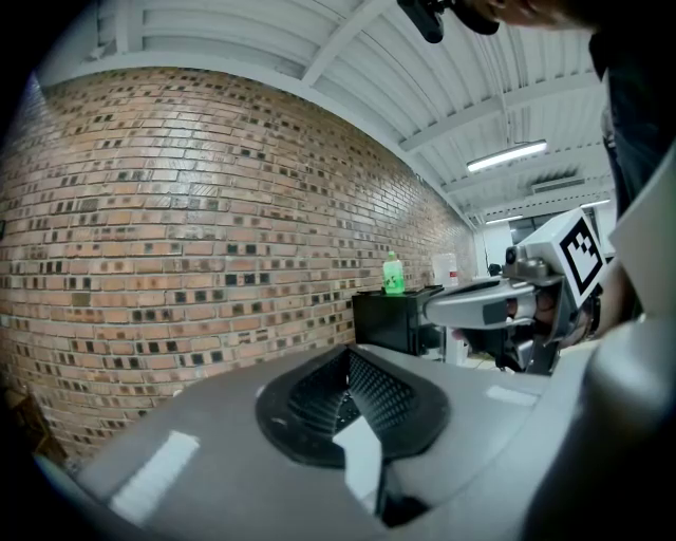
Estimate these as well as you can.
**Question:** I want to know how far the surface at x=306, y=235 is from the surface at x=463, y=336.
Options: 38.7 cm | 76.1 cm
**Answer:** 76.1 cm

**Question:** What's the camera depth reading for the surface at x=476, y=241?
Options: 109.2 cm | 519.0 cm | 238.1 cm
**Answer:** 519.0 cm

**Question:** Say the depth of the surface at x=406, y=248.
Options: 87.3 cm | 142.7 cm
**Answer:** 142.7 cm

